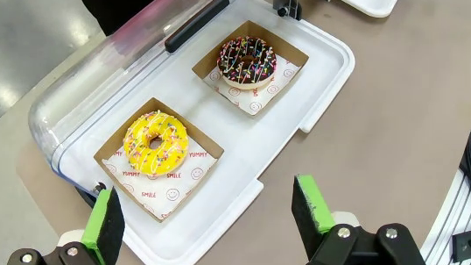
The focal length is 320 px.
A gripper closing on the yellow-iced sprinkled donut seen at 159,161 needs an opening of about 3.6 inches.
The true width of the sprinkled chocolate donut seen at 247,59 is 3.6 inches.
Looking at the sprinkled chocolate donut seen at 247,59 and the yellow-iced sprinkled donut seen at 159,161, the one further back is the sprinkled chocolate donut.
distance from the yellow-iced sprinkled donut seen at 159,161 to the sprinkled chocolate donut seen at 247,59 is roughly 8.0 inches
